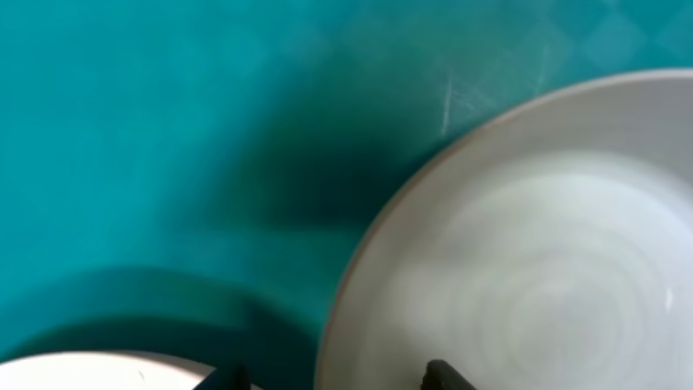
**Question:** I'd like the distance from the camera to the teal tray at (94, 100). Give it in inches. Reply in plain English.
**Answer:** From where the picture was taken, the teal tray at (94, 100) is about 5.5 inches away.

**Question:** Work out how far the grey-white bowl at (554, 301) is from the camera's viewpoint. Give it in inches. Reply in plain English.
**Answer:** From where the picture was taken, the grey-white bowl at (554, 301) is about 4.8 inches away.

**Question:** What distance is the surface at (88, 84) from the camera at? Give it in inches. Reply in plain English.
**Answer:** The distance from the camera to the surface at (88, 84) is 5.5 inches.

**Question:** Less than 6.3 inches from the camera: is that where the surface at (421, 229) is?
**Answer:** yes

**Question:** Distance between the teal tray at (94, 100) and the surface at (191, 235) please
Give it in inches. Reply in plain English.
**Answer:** distance from the teal tray at (94, 100) to the surface at (191, 235) is roughly 2.0 inches

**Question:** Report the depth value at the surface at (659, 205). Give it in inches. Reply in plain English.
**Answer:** The camera is separated from the surface at (659, 205) by 4.6 inches.

